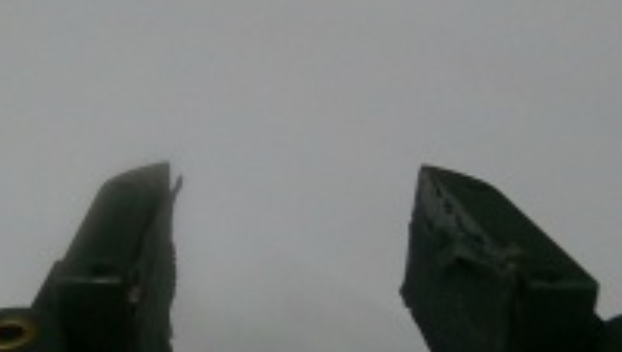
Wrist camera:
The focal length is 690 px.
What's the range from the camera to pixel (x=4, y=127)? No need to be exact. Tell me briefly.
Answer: That's 0.21 meters.
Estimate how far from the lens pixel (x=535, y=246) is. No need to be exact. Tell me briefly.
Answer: Roughly 0.08 meters from the viewpoint.
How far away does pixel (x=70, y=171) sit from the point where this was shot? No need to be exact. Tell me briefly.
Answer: Estimated at 0.20 meters.
